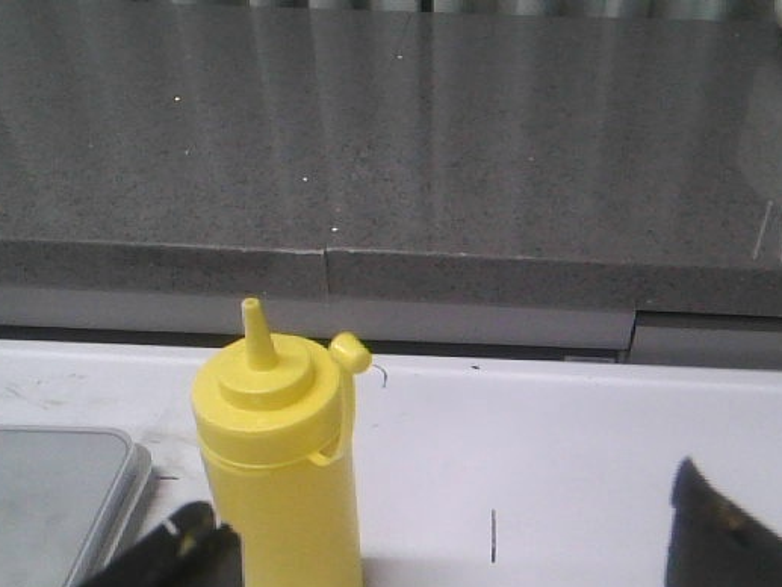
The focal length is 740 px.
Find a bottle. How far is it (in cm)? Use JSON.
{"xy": [276, 394], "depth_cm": 28.2}
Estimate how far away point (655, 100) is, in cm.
74.3
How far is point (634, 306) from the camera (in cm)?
52.4
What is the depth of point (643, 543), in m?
0.44
